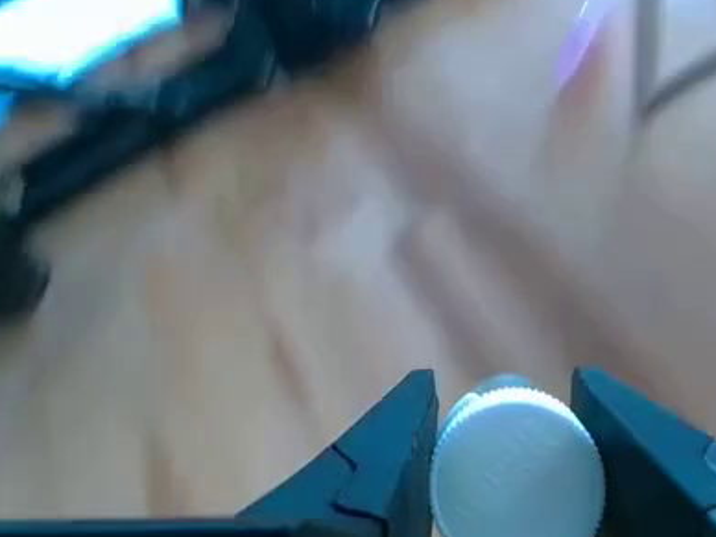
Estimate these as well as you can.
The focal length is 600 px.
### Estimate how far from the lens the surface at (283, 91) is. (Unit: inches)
21.5 in, roughly.

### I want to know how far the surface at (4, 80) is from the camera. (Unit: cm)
It's about 50.5 cm away.

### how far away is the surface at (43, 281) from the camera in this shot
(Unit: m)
About 0.520 m.

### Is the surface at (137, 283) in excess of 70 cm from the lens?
no

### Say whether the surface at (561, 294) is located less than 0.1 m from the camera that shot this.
no

